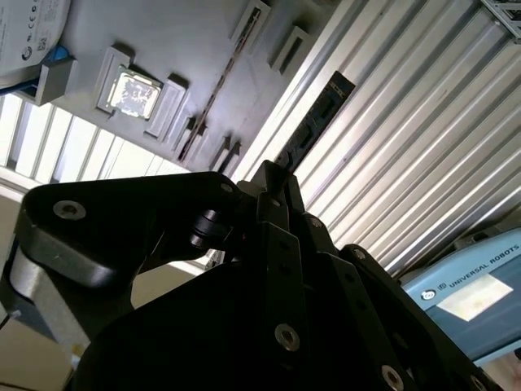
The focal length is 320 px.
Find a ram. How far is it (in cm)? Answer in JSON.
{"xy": [316, 120], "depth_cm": 14.0}
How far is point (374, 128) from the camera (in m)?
0.300
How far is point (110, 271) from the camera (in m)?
0.067
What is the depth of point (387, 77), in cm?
27.6
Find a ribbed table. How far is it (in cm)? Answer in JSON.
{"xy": [424, 131], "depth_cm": 30.2}
